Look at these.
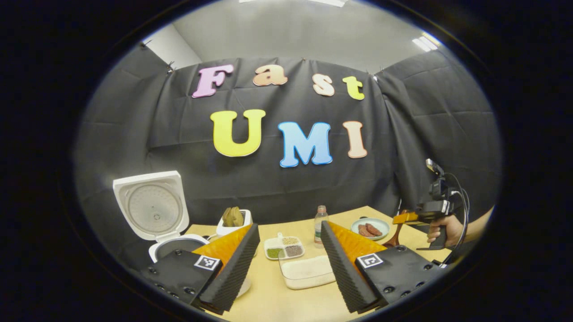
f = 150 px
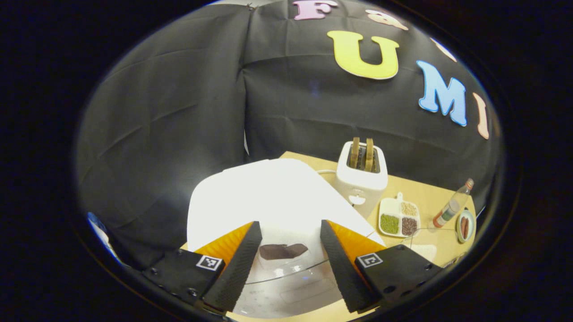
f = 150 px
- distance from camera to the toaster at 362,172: 0.323 meters
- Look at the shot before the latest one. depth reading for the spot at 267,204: 0.883 meters
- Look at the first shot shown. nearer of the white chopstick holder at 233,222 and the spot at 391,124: the white chopstick holder at 233,222
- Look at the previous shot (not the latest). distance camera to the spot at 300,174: 0.908 meters
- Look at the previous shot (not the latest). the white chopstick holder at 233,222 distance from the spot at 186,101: 0.949 meters
